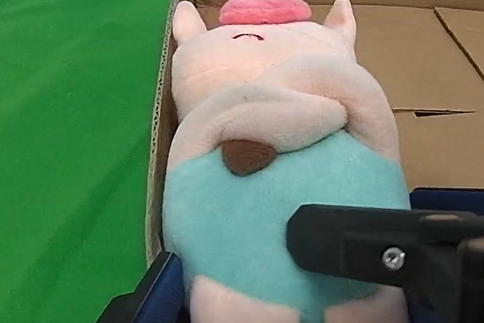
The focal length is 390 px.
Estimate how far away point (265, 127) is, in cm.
11.9
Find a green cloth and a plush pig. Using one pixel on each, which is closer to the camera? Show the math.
Green cloth: at (12, 232), depth ~ 19.6 cm
Plush pig: at (285, 124), depth ~ 12.0 cm
Comparison: 12.0 < 19.6
Answer: plush pig
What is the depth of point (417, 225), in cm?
7.7
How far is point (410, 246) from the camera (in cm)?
7.6
